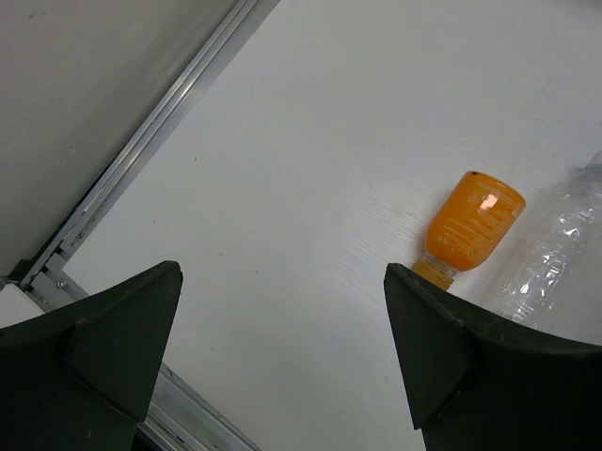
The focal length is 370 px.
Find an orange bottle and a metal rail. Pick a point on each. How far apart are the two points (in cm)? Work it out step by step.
Orange bottle: pixel (467, 221), depth ≈ 33.8 cm
Metal rail: pixel (141, 150), depth ≈ 49.4 cm
Difference across the image ≈ 37.8 cm
Depth difference = 49.4 - 33.8 = 15.6 cm
Straight-line distance = sqrt(difference across the image^2 + depth difference^2) = sqrt(37.8^2 + 15.6^2) = 40.9 cm
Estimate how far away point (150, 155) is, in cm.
48.4
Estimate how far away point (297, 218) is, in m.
0.427
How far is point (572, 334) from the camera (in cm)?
36.2
